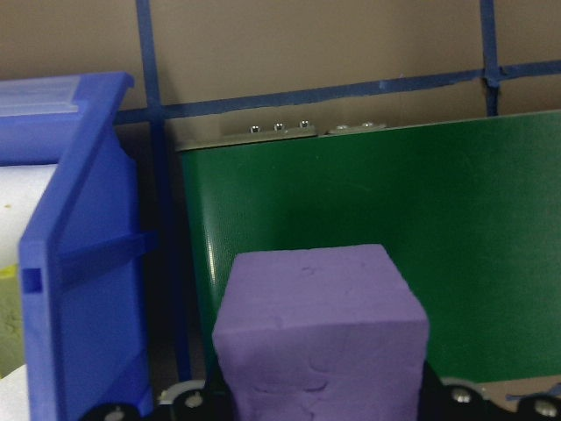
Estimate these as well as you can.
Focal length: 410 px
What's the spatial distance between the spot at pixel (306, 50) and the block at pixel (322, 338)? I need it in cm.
The distance is about 20.8 cm.
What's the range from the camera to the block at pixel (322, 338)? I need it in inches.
Somewhere near 4.7 in.
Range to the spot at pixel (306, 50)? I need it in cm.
Roughly 26.9 cm from the viewpoint.
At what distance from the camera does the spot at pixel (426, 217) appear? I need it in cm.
Close to 21.5 cm.
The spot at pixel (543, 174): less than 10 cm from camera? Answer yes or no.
no
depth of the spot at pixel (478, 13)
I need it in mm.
It's roughly 270 mm from the lens.
